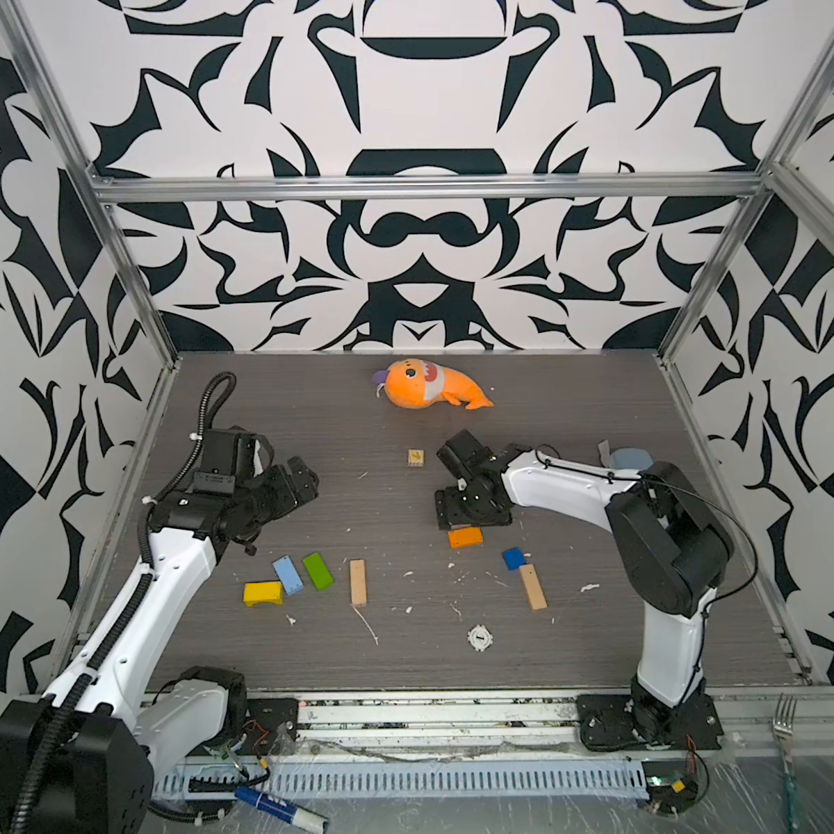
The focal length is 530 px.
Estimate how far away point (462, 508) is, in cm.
86.0
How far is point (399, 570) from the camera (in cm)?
90.4
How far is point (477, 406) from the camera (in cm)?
111.2
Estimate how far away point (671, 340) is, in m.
1.230
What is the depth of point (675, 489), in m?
0.535
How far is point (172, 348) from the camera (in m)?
1.265
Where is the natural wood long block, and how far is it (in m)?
(533, 584), 0.877 m
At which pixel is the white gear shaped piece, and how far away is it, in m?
(479, 636), 0.833 m
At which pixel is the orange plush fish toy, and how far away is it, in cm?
(406, 383), 106.8 cm
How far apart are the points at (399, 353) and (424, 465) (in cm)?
34.9
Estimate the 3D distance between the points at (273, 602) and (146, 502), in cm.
35.8
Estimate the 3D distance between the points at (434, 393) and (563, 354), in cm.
37.5
